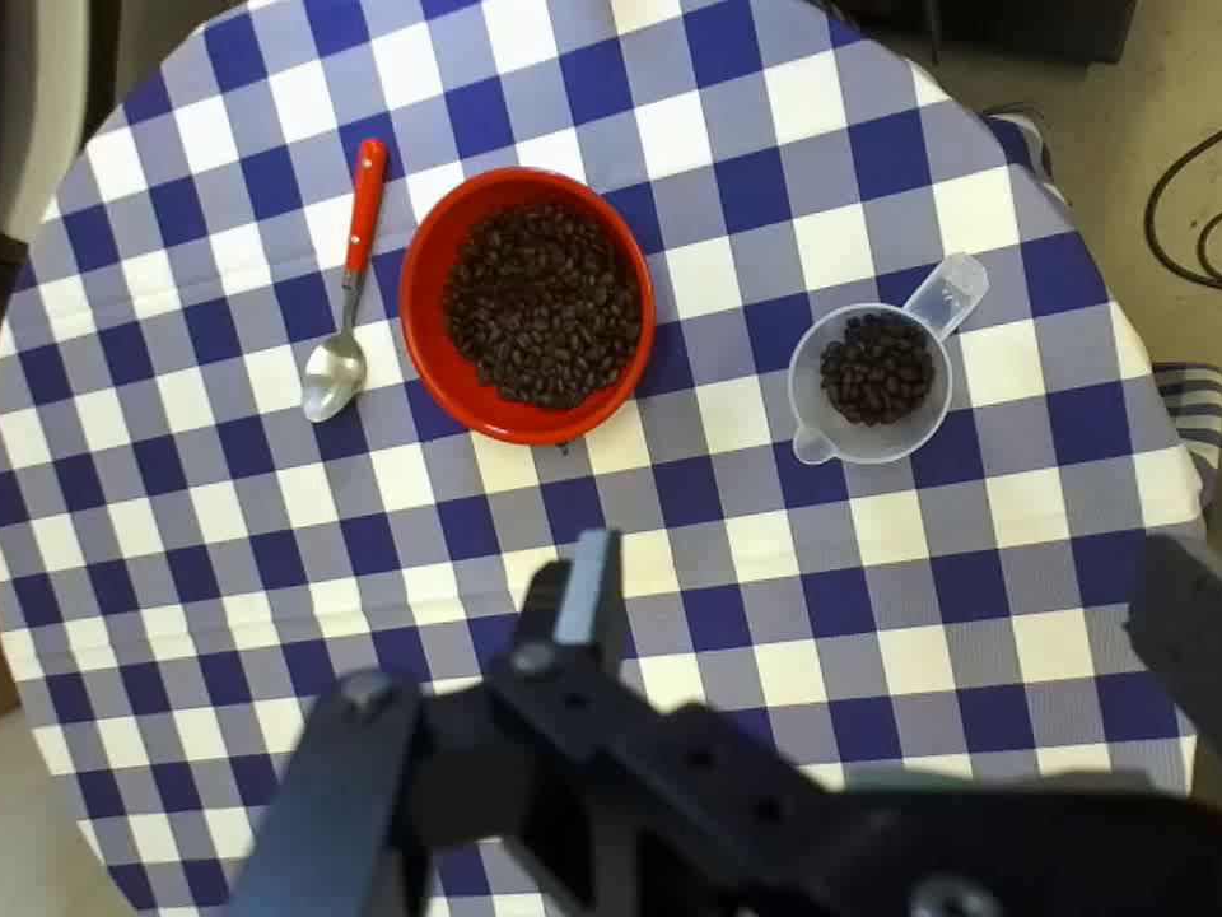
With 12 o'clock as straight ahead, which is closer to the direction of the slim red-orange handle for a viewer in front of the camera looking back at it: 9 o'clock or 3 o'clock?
3 o'clock
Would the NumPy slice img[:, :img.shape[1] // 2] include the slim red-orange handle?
Yes
